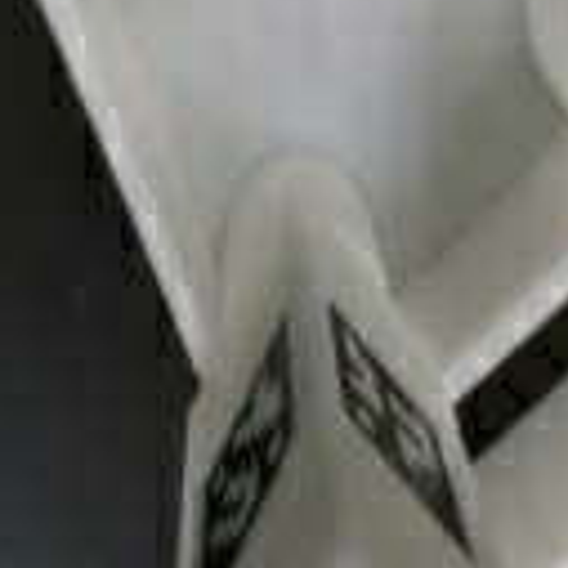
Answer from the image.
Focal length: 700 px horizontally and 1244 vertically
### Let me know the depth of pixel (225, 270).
13.9 centimetres.

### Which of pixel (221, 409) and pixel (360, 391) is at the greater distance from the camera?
Pixel (221, 409).

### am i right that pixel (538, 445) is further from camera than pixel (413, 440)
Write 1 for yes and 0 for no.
1

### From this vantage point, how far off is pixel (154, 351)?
15.3 centimetres.

